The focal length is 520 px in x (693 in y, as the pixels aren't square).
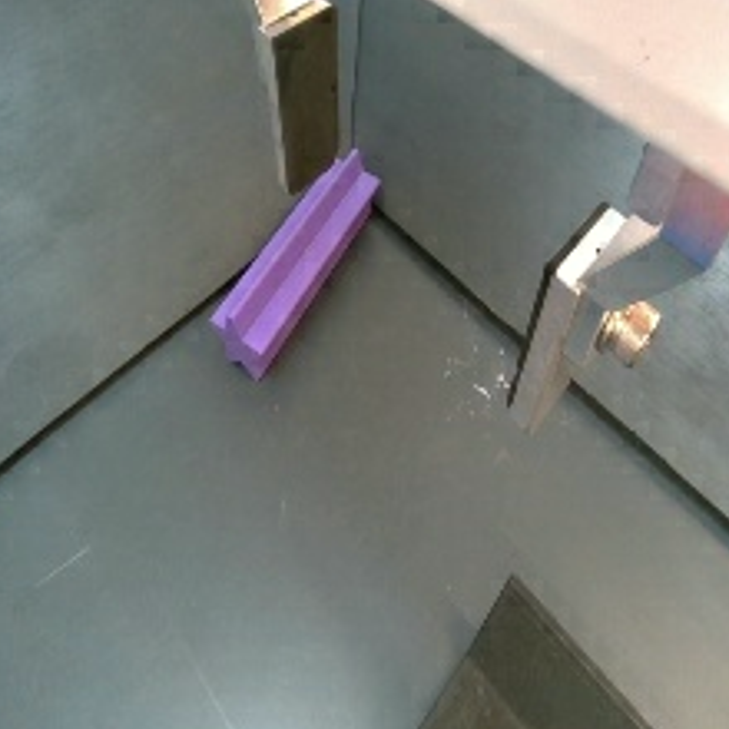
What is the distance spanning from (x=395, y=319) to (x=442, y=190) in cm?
8.3

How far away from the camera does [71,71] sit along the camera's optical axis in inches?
12.73

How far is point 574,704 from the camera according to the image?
0.231 metres

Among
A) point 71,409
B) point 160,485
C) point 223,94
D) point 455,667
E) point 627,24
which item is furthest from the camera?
point 223,94

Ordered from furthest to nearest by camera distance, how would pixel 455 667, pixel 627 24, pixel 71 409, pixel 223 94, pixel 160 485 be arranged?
pixel 223 94 > pixel 71 409 > pixel 160 485 > pixel 455 667 > pixel 627 24

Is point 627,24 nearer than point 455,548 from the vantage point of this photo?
Yes

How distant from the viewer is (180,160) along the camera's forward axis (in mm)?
360

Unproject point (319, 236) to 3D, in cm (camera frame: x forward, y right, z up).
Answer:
(37.3, -3.2, 6.8)

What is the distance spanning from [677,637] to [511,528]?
0.307 ft

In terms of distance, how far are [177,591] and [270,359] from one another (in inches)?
4.74

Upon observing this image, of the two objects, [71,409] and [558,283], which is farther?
[71,409]

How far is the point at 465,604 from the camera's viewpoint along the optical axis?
0.278 metres

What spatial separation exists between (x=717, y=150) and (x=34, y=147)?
1.180 feet

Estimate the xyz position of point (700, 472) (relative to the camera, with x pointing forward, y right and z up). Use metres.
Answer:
(0.296, 0.196, -0.047)

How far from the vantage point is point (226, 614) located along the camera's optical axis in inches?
10.94

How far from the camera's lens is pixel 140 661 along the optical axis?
0.267 m

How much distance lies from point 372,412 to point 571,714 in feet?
0.551

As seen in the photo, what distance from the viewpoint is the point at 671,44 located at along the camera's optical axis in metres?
0.062

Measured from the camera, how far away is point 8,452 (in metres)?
0.316

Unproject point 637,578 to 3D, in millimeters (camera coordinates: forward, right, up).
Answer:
(283, 152, -89)

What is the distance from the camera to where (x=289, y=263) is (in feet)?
1.169

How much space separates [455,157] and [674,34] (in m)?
0.331

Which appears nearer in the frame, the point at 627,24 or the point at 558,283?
the point at 627,24
